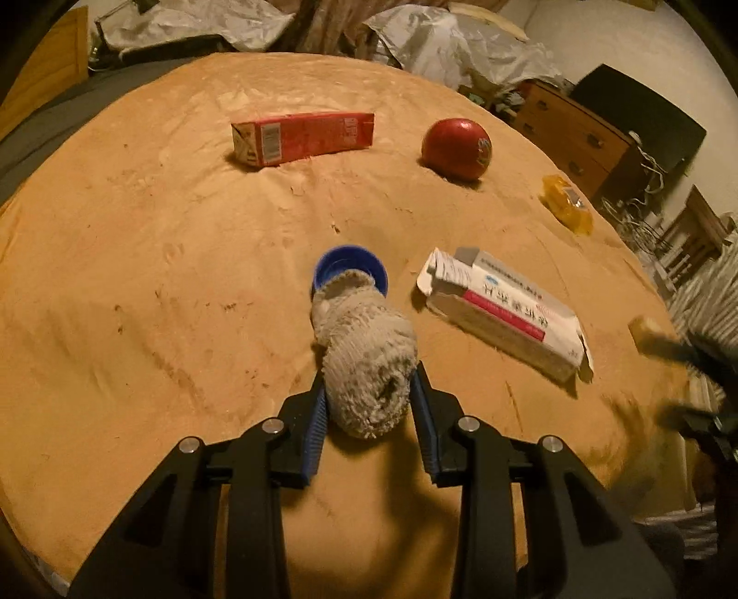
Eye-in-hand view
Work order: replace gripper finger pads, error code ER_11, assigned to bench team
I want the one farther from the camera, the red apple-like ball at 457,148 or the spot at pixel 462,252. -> the red apple-like ball at 457,148
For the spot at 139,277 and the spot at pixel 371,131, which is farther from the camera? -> the spot at pixel 371,131
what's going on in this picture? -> A black two-jaw gripper is at a rolled-up, off-white cloth on a round tan-covered table, with a blue cap, a red carton, a red round object and an open white box nearby.
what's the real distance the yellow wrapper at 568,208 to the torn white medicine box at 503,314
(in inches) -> approximately 10.7 inches
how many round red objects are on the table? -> Just one
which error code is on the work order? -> The work order lists error code ER_11.
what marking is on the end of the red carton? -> There's a barcode on a white patch.
